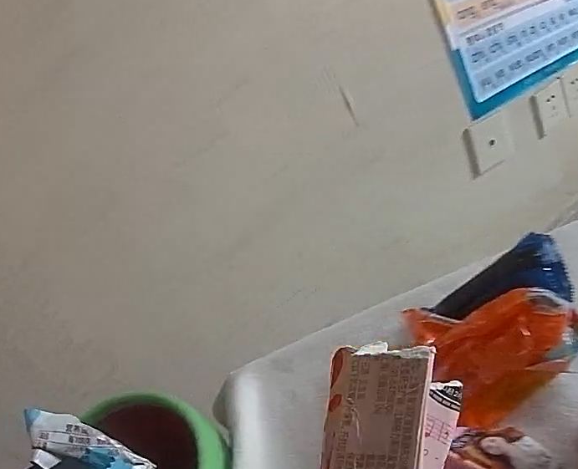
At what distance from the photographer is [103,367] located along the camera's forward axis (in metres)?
0.618

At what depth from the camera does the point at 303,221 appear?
0.700 meters

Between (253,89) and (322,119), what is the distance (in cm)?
10.5

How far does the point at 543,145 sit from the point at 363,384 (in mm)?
907

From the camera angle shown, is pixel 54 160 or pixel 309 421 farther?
pixel 54 160

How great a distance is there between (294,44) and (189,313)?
36.9 centimetres

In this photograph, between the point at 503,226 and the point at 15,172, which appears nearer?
the point at 15,172

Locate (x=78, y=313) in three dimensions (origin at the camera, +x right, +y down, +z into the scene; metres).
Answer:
(-0.259, 0.082, 0.588)

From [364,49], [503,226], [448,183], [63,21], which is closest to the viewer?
[63,21]

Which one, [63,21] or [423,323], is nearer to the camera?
[423,323]

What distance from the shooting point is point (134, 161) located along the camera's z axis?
576 millimetres

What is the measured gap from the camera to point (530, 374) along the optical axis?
0.896 feet

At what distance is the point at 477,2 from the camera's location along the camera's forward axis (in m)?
0.719

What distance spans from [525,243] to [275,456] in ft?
0.767

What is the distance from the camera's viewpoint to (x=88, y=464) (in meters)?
0.190

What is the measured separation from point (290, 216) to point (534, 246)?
40.4 centimetres

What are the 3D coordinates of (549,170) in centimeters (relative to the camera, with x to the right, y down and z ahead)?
(48.6, -14.8, 89.7)

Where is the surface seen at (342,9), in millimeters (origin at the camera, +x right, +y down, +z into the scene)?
(59, -303, 635)

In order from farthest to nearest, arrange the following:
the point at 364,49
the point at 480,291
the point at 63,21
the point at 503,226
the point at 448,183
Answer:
the point at 503,226, the point at 448,183, the point at 364,49, the point at 63,21, the point at 480,291

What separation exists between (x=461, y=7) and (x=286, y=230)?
436mm

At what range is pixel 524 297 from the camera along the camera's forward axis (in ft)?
0.907

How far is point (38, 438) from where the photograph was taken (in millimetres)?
190

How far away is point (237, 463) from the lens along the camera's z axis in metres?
0.335
